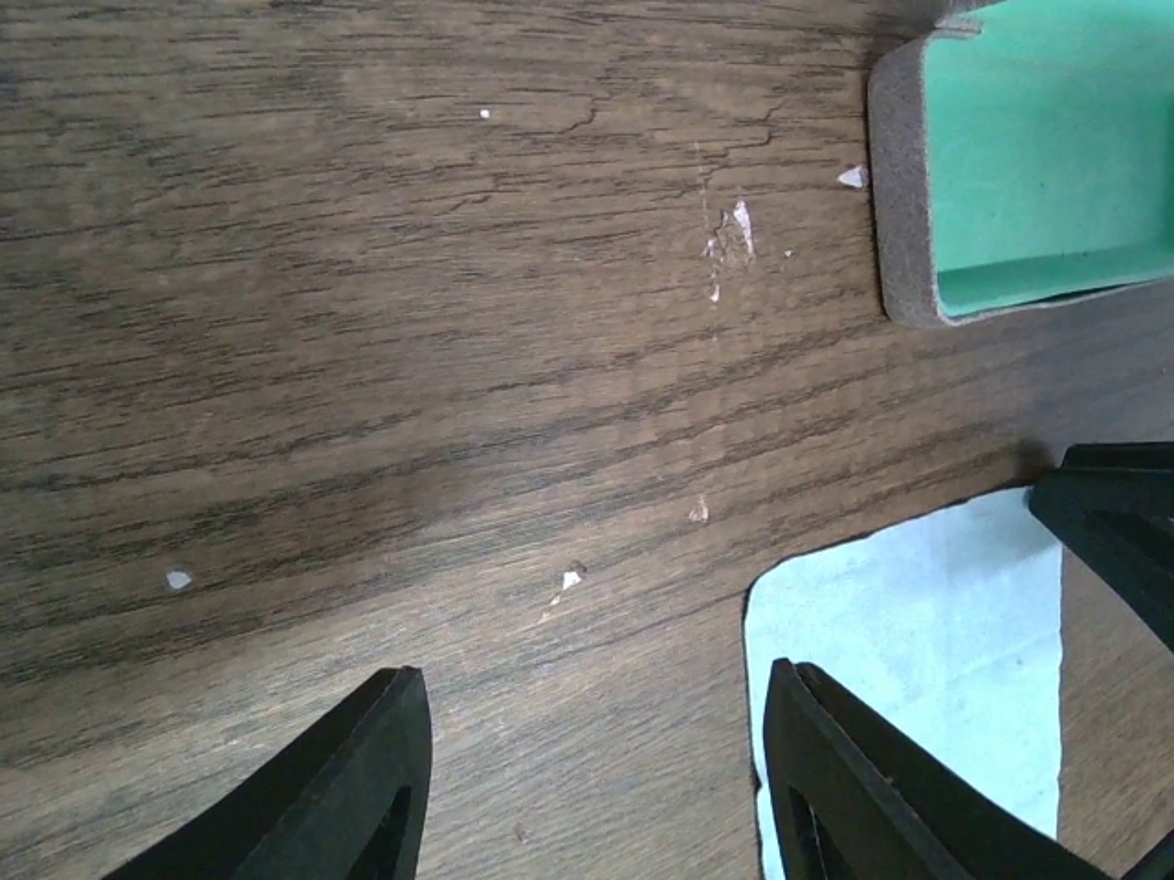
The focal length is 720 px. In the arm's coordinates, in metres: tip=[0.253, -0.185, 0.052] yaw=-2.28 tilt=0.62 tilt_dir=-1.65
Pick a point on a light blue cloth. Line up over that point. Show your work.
Light blue cloth: at (930, 615)
Where the gripper would land: (477, 614)
Offset right in the picture ≈ 0.135 m
Offset up in the picture ≈ -0.024 m
Picture right, in the arm's axes = (cos(yaw), sin(yaw)) = (cos(-2.28), sin(-2.28)) = (-0.651, -0.759)
Picture up, in the arm's axes = (-sin(yaw), cos(yaw)) = (0.759, -0.651)
Move = offset right * picture right + offset up * picture up = 0.135 * (-0.651, -0.759) + (-0.024) * (0.759, -0.651) = (-0.106, -0.087) m
Goal = tip + move = (0.253, -0.185) + (-0.106, -0.087) = (0.147, -0.272) m
Length of the move = sqrt((-0.106)^2 + (-0.087)^2) = 0.137 m
Lined up to begin with (within 0.02 m)? 0.137 >= 0.02, so no
